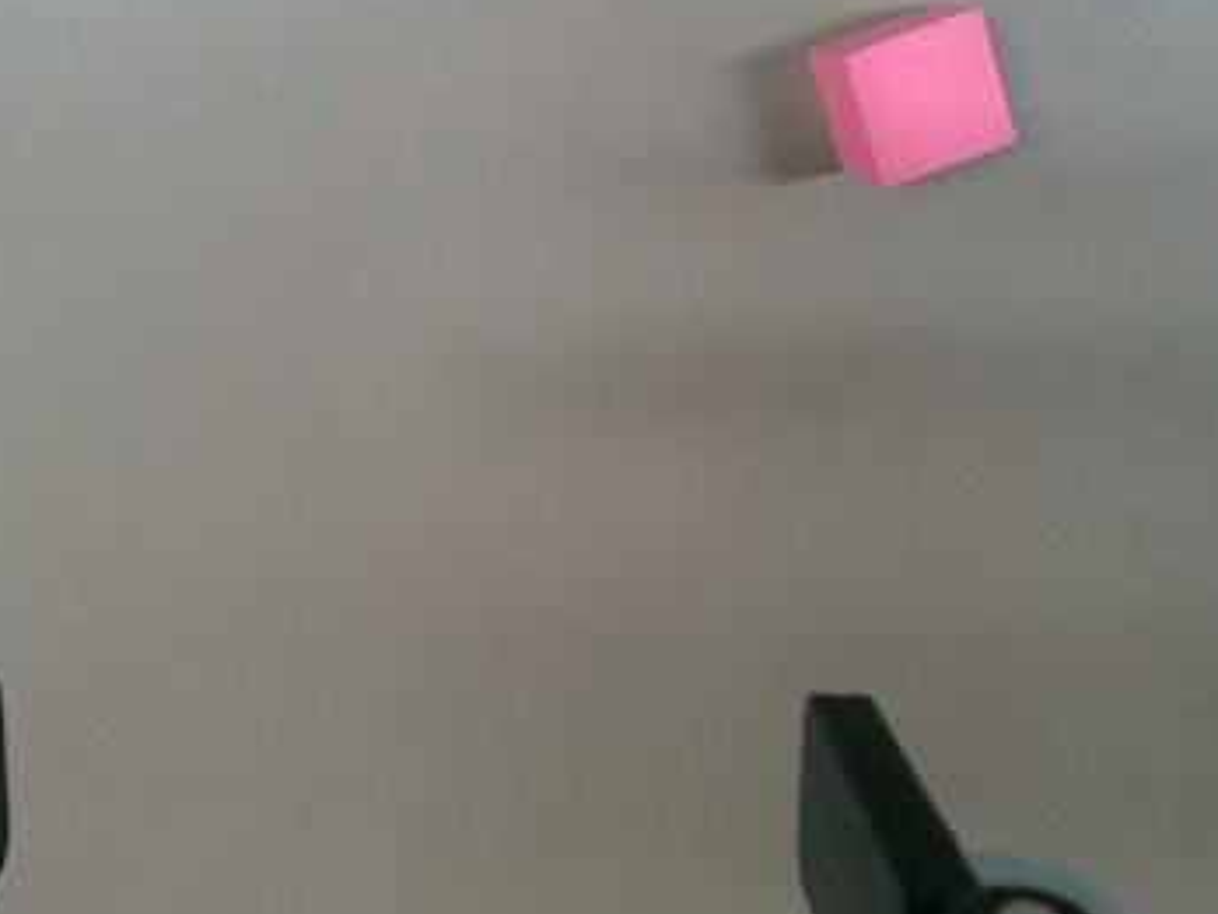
In the robot's view, is the pink cube at [911, 82] narrower than 0.2m? Reply YES or NO. -> YES
hey, quick one: which side does the pink cube at [911, 82] need to scoot toward to be centred horizontally in the picture? -> left
